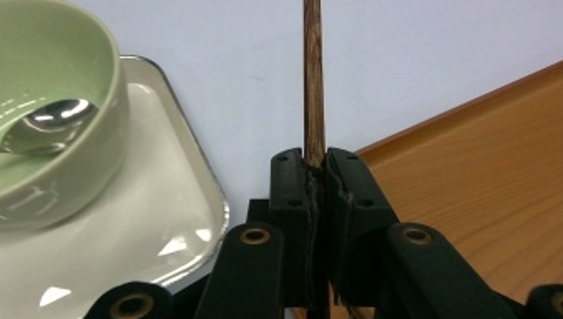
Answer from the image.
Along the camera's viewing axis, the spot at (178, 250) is 18.2 centimetres out.
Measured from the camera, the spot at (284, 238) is 7.7 centimetres away.
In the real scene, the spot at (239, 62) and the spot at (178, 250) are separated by 13.5 centimetres, point to point.
